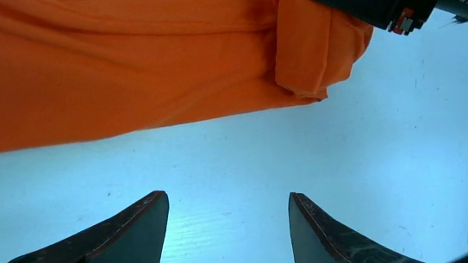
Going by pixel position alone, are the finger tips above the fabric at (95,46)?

No.

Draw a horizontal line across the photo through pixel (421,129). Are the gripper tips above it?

No.

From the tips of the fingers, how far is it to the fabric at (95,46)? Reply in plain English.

Roughly 0.206 m.

